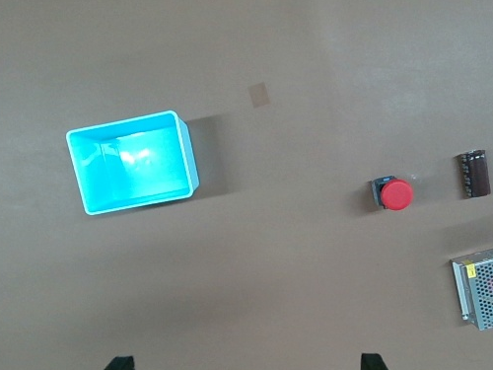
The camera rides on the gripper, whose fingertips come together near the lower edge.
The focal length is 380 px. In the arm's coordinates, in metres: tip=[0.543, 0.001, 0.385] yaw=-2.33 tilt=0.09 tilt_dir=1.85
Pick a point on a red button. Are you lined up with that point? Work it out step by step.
Red button: pixel (396, 192)
Going straight down, the gripper lands at: (279, 217)
Error right in the picture ≈ 0.147 m
Error up in the picture ≈ 0.040 m
Picture right, in the arm's axes = (cos(yaw), sin(yaw)) = (cos(-2.33), sin(-2.33)) = (-0.688, -0.725)
Picture up, in the arm's axes = (-sin(yaw), cos(yaw)) = (0.725, -0.688)
Move = error right * picture right + error up * picture up = 0.147 * (-0.688, -0.725) + 0.040 * (0.725, -0.688) = (-0.072, -0.134) m
New position = tip + move = (0.543, 0.001) + (-0.072, -0.134) = (0.471, -0.133) m
Length of the move = sqrt((-0.072)^2 + (-0.134)^2) = 0.152 m
Lined up (within 0.02 m)? 0.152 >= 0.02, so no
